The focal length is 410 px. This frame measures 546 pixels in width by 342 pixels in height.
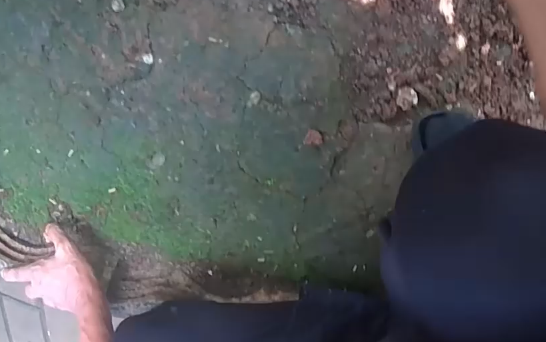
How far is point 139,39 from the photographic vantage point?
427mm

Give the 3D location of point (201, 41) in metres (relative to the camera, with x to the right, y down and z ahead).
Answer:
(-0.082, -0.136, 0.422)

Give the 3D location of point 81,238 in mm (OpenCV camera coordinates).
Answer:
(-278, 85, 532)

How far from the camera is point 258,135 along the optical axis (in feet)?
1.536

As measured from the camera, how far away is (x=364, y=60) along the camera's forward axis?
1.540ft

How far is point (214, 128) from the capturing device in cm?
46.1

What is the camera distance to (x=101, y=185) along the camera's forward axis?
500 mm

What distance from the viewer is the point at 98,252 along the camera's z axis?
53.3 centimetres

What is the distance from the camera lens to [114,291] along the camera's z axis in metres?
0.491

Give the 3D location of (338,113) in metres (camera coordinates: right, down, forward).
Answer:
(0.075, -0.067, 0.473)

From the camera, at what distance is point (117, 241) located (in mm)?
533

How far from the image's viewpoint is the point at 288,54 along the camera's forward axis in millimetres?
437
